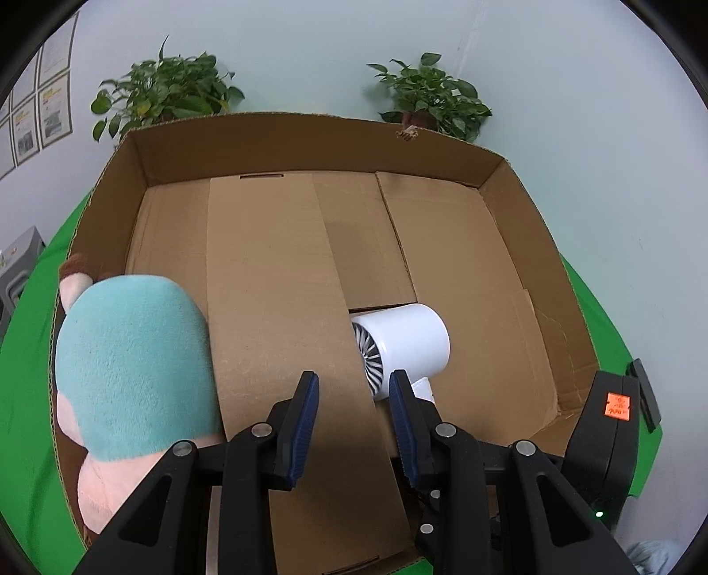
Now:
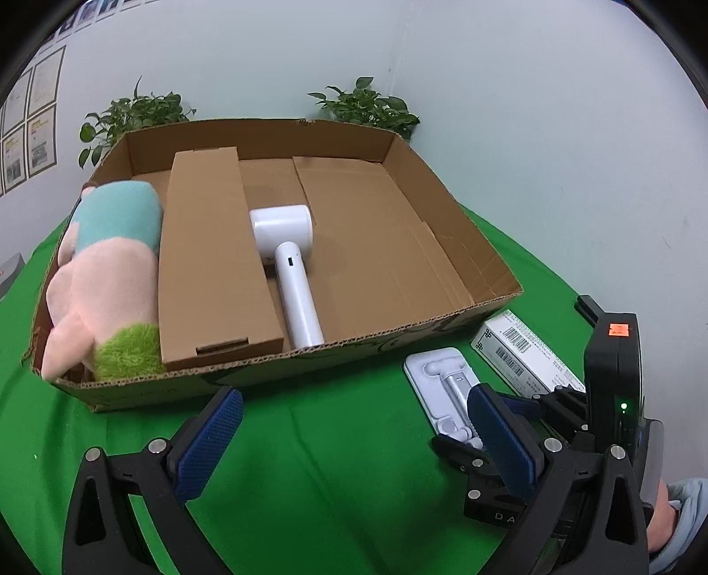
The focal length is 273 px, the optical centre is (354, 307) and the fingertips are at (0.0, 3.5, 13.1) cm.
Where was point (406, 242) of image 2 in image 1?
[509, 325]
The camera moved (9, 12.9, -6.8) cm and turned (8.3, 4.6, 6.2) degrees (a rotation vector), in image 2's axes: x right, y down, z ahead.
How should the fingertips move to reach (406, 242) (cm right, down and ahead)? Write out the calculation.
Same point in image 1: (509, 325)
Lens distortion: large, but it has little effect on this depth
Without the rotation = (509, 325) rotated by (-8.3, -4.6, -6.2) degrees = (486, 348)
Parallax in y = 348 − 242 = 106 px
Pixels from centre = 348 − 307 = 41 px
Depth = (focal length × move down − pixels from centre × move ahead) ÷ parallax = (273 × 12.9 − 41 × (-6.8)) ÷ 106 = (3521.7 − (-278.8)) ÷ 106 = 3800.5 ÷ 106 = 35.9 cm
Right of the camera ≈ 7.1 cm
Down from the camera ≈ -8.9 cm
Offset = (right, down, depth) − fingertips = (7.1, -8.9, 35.9) − (0.0, 3.5, 13.1) = (7.1, -12.4, 22.8) cm
Is that point where the fingertips would close? no
